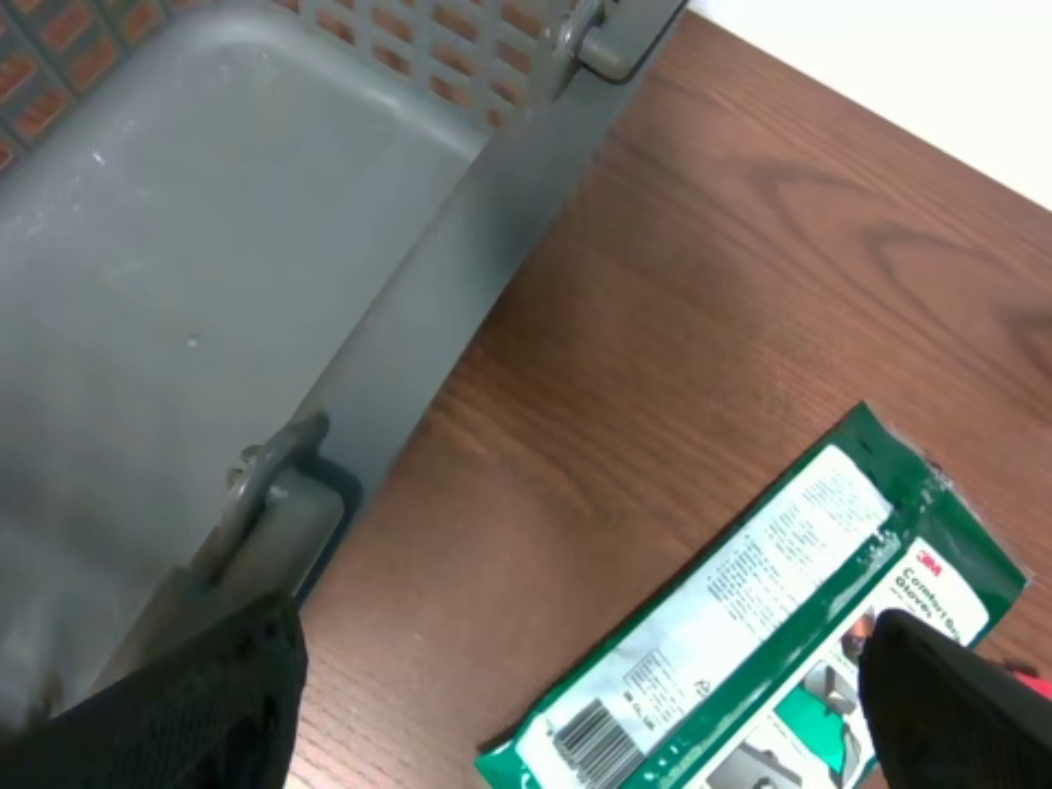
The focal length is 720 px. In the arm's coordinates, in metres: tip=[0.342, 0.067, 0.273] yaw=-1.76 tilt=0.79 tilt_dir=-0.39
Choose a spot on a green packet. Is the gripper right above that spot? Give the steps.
Green packet: at (715, 687)
Going straight down, the gripper lands at: (459, 631)
Error right in the picture: about 0.129 m
Error up in the picture: about -0.025 m
Picture right, in the arm's axes = (cos(yaw), sin(yaw)) = (cos(-1.76), sin(-1.76)) = (-0.188, -0.982)
Picture up, in the arm's axes = (-sin(yaw), cos(yaw)) = (0.982, -0.188)
Move = error right * picture right + error up * picture up = 0.129 * (-0.188, -0.982) + (-0.025) * (0.982, -0.188) = (-0.049, -0.122) m
Goal = tip + move = (0.342, 0.067) + (-0.049, -0.122) = (0.293, -0.055) m
Distance to move = sqrt((-0.049)^2 + (-0.122)^2) = 0.131 m
Lined up (within 0.02 m)? 0.131 >= 0.02, so no
